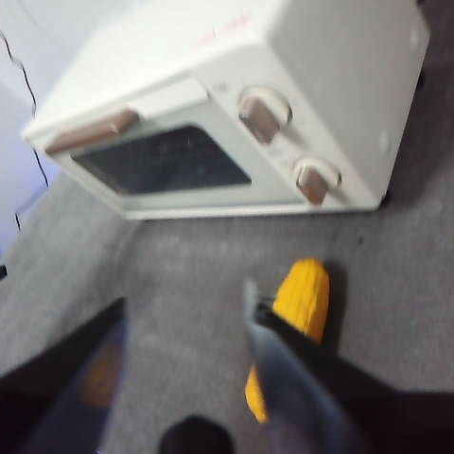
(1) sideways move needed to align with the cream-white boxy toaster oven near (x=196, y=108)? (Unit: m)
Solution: Right: 0.005m.
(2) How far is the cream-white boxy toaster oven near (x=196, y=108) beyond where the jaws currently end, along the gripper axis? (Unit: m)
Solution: 0.214m.
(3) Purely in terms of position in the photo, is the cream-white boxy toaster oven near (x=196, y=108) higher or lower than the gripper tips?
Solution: Higher.
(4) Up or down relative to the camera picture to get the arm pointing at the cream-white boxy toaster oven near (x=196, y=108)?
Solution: Up.
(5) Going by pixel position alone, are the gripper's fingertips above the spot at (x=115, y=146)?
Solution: No.
